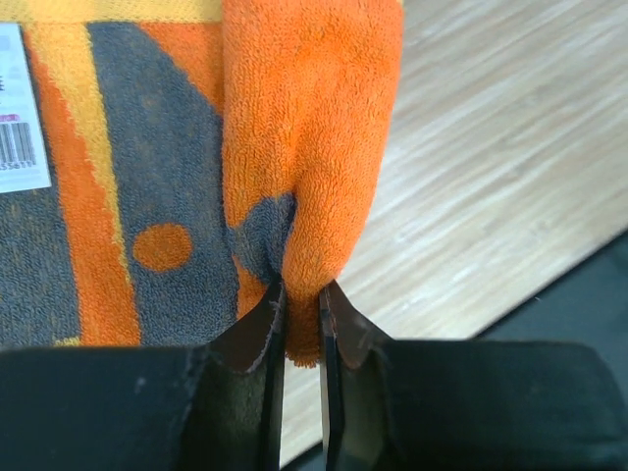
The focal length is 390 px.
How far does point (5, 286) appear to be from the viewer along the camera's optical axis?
0.428ft

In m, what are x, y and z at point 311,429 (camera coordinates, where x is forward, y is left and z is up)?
(0.183, 0.002, -0.091)

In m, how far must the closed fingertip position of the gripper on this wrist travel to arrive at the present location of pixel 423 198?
0.067

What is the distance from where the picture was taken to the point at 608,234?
0.206m

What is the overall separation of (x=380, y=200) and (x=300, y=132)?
0.057 meters

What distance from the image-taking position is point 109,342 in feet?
0.458

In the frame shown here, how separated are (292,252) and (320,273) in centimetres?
1.1

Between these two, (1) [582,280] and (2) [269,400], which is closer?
(2) [269,400]

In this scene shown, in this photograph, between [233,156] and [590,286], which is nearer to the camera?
[233,156]

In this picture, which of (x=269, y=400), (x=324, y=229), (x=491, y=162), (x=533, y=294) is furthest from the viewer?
(x=533, y=294)

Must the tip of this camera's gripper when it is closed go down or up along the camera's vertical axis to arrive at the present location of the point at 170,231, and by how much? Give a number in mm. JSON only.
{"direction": "up", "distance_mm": 21}

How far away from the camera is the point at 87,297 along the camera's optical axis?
13.5 cm

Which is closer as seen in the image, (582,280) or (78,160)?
(78,160)

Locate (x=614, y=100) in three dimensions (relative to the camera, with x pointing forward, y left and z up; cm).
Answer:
(18.8, -14.8, 6.8)

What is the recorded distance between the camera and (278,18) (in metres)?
0.117

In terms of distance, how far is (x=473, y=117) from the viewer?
0.170 meters

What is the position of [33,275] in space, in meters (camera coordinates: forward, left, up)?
(0.131, 0.097, -0.013)

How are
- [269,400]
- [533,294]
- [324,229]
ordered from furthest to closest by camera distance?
1. [533,294]
2. [324,229]
3. [269,400]

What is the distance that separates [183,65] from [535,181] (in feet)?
0.540

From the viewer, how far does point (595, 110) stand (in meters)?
0.186

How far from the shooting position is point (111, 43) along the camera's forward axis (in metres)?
0.125

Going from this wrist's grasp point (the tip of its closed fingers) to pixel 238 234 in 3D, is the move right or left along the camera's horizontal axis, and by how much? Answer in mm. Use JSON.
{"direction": "left", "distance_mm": 23}

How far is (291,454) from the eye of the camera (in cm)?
18.3

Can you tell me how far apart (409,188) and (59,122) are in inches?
5.27

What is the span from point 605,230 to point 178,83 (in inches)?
8.72

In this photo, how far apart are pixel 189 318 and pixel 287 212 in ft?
0.182

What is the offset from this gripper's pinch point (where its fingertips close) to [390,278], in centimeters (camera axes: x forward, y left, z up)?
(2.7, -3.8, 0.0)
